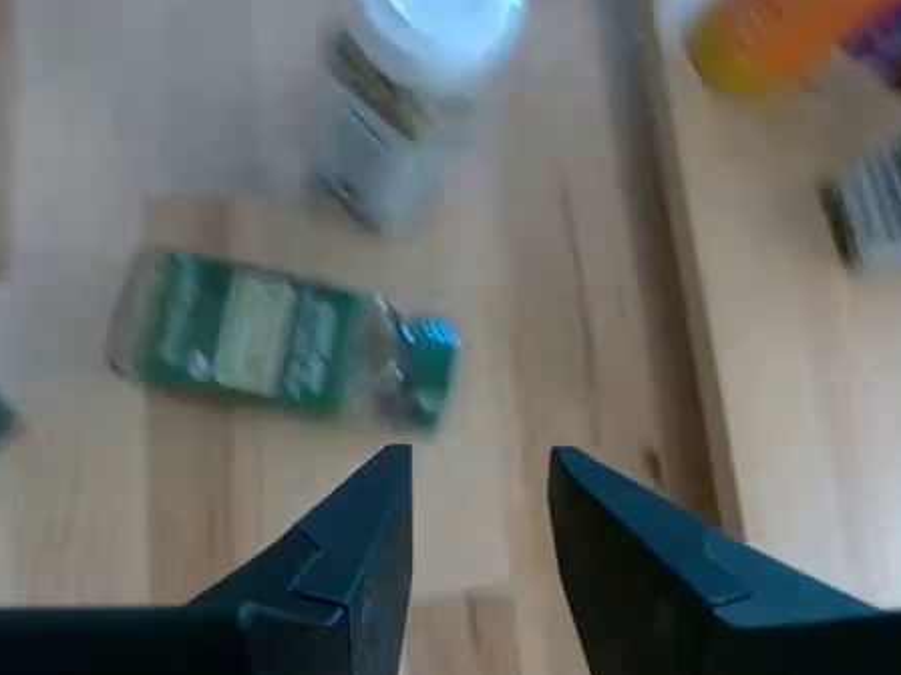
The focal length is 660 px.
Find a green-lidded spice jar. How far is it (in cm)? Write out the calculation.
Position in the image: (236, 330)
Edges: (118, 308), (452, 381)
Size in the image = sqrt((452 - 118)^2 + (381 - 308)^2) = 342 px
True size ≈ 10.8 cm
Depth = focal length * true size / size in the image = 660 * 10.8 / 342 = 20.8 cm
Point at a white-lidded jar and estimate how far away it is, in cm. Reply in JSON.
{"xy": [419, 53], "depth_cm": 16.5}
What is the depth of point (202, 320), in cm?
20.1
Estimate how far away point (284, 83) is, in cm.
26.9
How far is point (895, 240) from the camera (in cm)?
23.9
